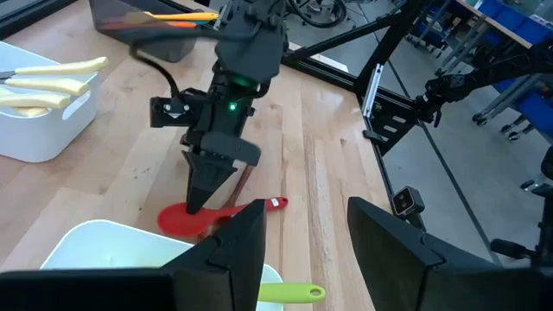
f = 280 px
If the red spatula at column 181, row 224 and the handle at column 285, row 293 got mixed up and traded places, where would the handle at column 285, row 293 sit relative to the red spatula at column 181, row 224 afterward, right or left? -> left
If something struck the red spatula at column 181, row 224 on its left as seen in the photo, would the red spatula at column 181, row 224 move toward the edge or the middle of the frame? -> the middle
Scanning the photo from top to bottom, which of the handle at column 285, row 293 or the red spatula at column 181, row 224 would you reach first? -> the red spatula
